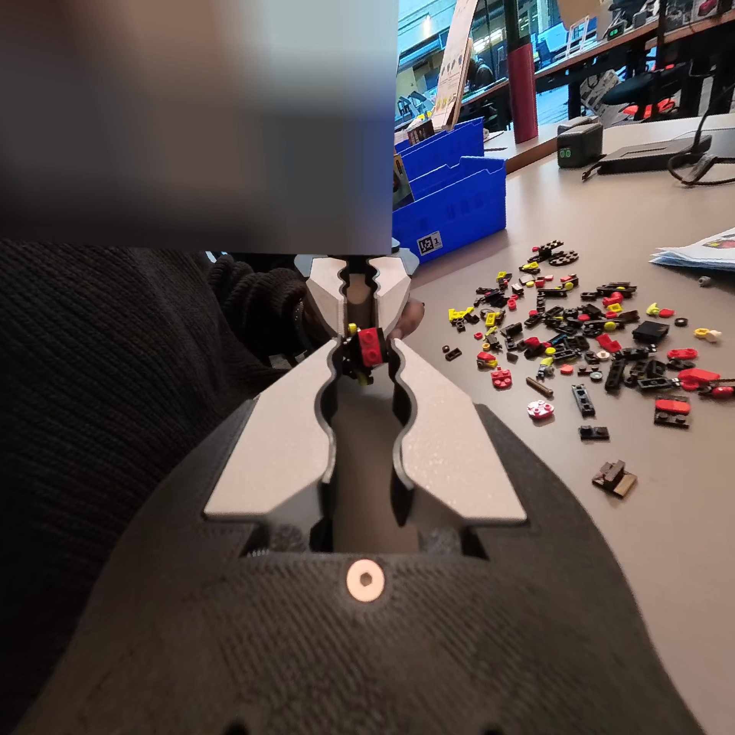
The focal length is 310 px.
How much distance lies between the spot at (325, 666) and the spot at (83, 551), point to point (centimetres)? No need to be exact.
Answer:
15 centimetres
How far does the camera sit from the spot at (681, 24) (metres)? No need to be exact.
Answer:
1.44 metres
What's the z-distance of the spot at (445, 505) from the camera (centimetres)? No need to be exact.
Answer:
7 centimetres
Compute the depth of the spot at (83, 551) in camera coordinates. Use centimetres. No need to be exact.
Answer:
13 centimetres
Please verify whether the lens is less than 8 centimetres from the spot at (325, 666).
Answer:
yes
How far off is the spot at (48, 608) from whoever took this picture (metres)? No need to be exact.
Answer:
0.12 metres
